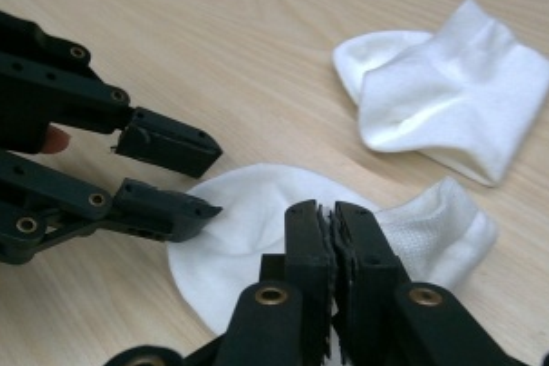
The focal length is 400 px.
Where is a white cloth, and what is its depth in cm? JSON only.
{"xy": [448, 89], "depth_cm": 18.5}
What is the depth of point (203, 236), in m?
0.169
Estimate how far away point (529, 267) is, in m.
0.155
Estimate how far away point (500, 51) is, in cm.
19.1
